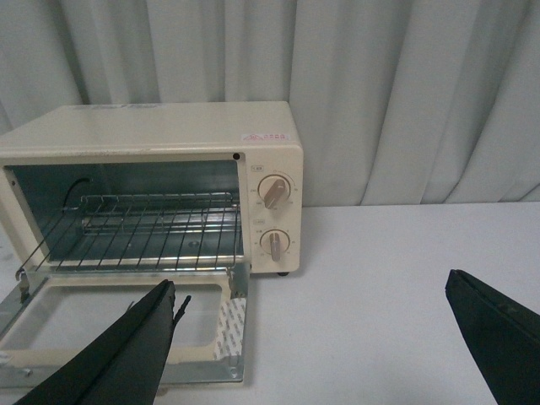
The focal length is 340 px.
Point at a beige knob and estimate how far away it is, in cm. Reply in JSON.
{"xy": [274, 189], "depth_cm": 34.6}
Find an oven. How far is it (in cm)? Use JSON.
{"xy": [126, 197], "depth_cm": 50.8}
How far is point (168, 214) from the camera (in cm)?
49.8
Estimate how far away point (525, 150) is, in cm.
51.2
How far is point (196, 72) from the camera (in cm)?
45.3
